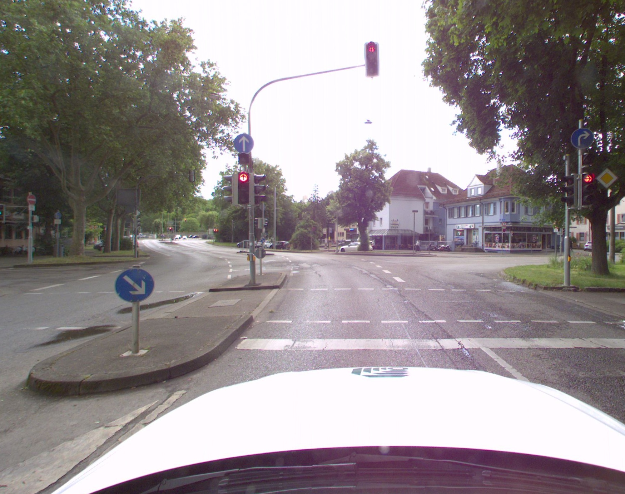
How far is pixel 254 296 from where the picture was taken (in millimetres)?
9351

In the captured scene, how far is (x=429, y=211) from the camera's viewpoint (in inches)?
2257

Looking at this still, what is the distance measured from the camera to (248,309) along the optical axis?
773cm

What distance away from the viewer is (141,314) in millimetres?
8166

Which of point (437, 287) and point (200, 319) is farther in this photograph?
point (437, 287)

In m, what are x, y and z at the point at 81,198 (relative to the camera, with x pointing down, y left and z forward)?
(-3.19, 14.81, 25.98)

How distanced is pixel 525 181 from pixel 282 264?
13906 millimetres

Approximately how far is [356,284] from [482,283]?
177 inches

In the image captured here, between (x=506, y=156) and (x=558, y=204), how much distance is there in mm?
3970

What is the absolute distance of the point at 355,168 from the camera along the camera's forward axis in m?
33.1

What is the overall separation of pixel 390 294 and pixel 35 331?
710 centimetres

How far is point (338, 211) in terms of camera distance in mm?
38205

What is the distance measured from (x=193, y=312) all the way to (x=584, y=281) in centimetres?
1204

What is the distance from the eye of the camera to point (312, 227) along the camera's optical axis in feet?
135

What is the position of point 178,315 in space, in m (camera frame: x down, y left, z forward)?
(1.35, 2.60, 7.70)

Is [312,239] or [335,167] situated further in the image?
[312,239]

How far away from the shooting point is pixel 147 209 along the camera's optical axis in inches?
2486

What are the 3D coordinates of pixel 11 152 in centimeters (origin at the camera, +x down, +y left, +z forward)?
(-689, 2137, 2954)

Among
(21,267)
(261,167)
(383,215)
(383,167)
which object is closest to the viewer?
(21,267)

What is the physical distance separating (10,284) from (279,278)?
1030 centimetres

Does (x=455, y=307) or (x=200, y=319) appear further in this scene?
(x=455, y=307)

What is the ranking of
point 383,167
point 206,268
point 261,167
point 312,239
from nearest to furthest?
point 206,268 → point 383,167 → point 312,239 → point 261,167

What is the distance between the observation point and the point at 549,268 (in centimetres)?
1684
